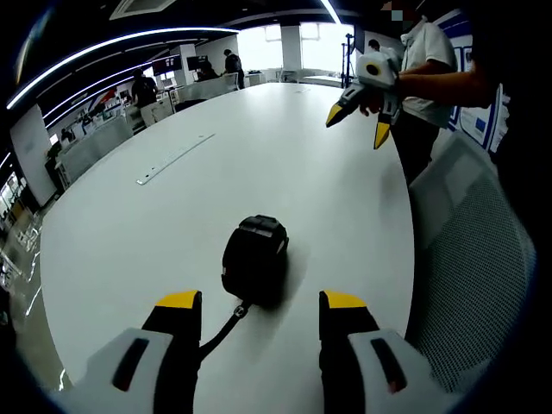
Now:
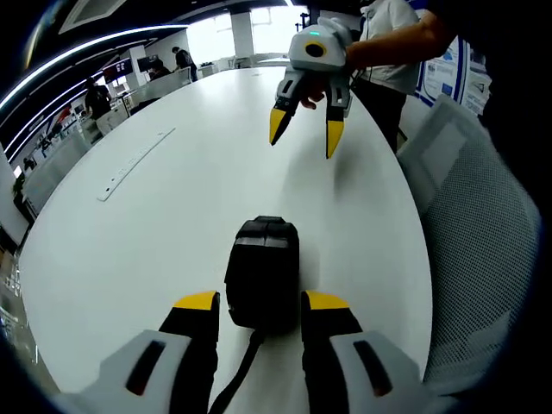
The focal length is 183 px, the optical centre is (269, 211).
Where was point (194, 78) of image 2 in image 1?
[241, 85]
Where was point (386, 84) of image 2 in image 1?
[420, 116]
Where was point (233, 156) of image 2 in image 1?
[259, 169]
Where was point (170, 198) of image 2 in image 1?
[200, 194]
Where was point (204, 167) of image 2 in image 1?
[234, 174]
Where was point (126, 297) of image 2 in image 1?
[146, 263]
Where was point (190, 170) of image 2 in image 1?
[221, 174]
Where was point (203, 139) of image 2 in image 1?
[238, 149]
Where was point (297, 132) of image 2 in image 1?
[321, 155]
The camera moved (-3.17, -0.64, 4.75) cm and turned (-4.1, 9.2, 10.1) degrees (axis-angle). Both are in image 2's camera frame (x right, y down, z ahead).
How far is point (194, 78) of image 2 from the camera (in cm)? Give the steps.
Same point in image 1: (241, 85)
Lens distortion: too large to triangulate
Depth ~ 305.0 cm
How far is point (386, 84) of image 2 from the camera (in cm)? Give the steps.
Same point in image 1: (420, 116)
Lens distortion: too large to triangulate
Depth ~ 69.3 cm
